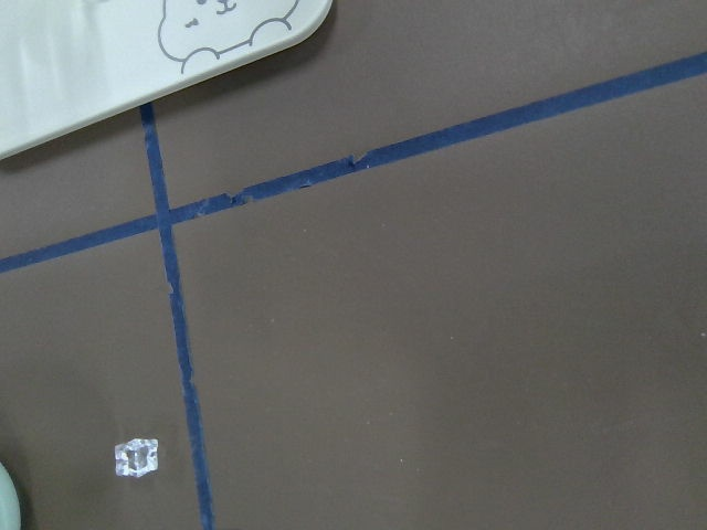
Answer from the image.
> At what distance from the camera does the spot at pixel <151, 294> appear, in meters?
0.329 meters from the camera.
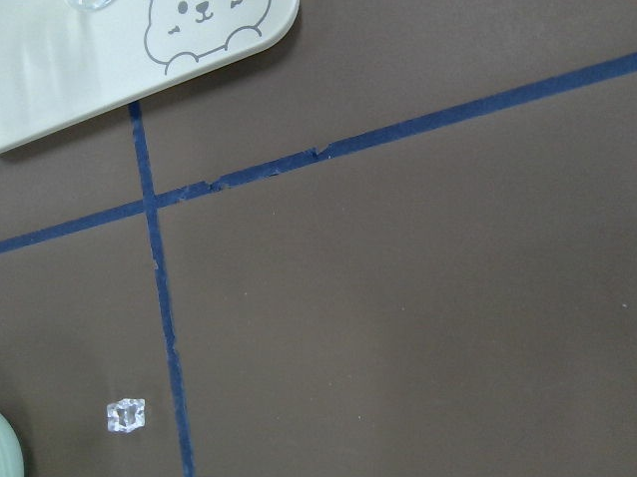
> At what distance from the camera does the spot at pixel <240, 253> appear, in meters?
0.312 meters from the camera.
